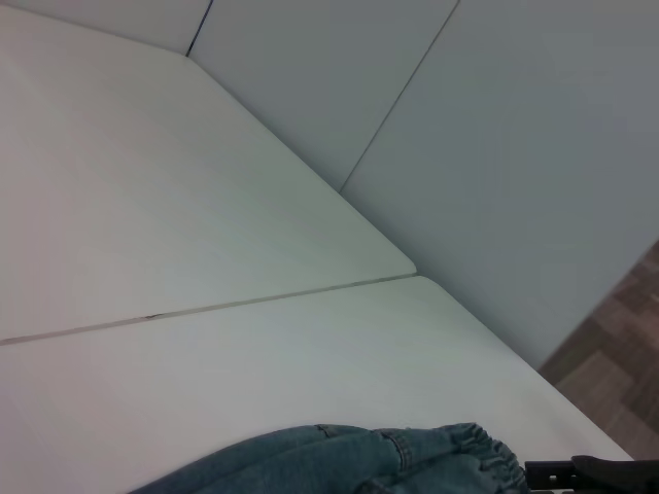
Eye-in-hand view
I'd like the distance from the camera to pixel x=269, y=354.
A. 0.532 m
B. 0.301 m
A

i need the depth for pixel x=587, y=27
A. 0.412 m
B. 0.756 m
B

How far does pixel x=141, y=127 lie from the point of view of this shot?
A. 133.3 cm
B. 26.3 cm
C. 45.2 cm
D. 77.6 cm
D

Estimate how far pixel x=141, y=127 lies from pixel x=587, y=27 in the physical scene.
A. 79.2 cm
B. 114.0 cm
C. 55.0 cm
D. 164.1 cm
C

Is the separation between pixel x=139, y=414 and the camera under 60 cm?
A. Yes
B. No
A

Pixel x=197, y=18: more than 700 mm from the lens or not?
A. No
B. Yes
B

